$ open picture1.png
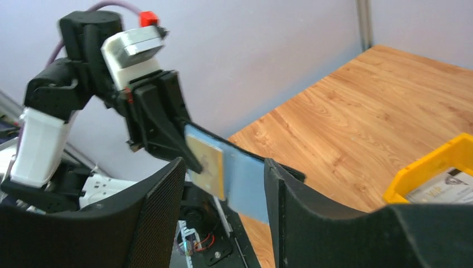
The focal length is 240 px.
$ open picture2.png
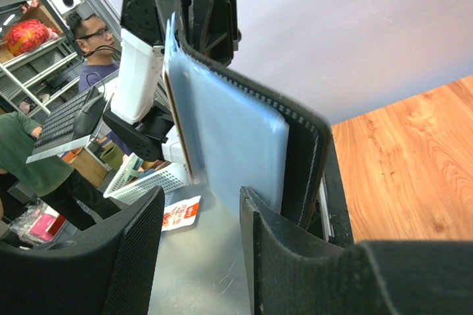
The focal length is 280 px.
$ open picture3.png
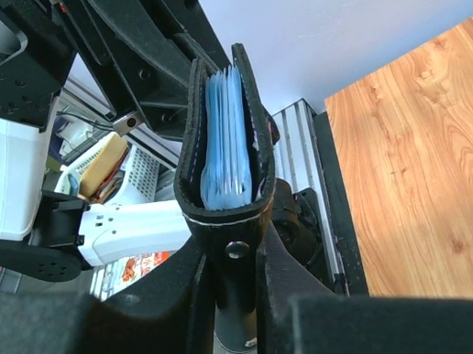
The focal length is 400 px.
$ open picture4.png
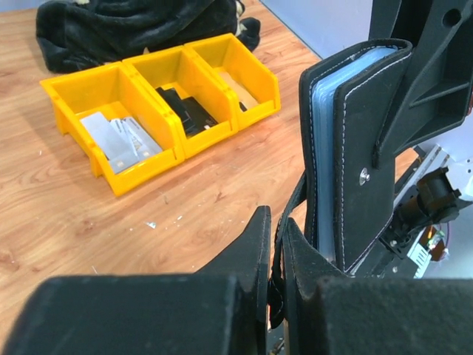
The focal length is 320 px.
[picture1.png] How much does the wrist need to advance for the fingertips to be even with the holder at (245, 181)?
5.1 centimeters

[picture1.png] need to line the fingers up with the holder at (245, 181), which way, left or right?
Right

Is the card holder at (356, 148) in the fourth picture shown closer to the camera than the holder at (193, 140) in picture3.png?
No

